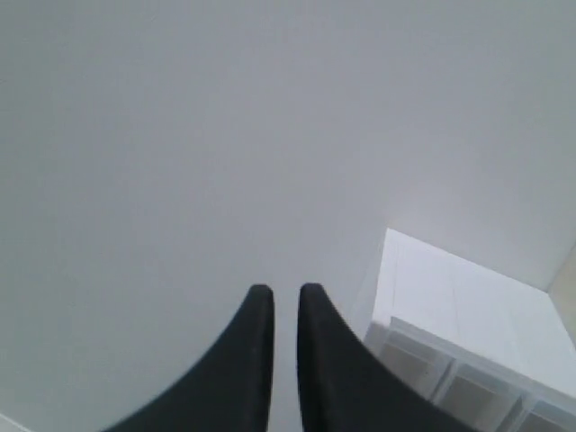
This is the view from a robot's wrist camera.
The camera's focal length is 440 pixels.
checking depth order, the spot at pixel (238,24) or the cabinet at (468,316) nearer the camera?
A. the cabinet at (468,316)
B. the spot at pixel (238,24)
A. the cabinet at (468,316)
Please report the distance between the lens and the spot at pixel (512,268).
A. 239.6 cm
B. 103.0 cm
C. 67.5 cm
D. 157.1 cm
C. 67.5 cm
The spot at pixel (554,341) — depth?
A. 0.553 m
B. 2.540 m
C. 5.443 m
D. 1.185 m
A. 0.553 m
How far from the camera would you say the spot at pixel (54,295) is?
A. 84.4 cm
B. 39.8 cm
A. 84.4 cm
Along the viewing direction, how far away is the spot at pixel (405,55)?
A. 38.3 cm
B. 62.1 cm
B. 62.1 cm
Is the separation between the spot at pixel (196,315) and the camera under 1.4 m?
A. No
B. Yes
B. Yes
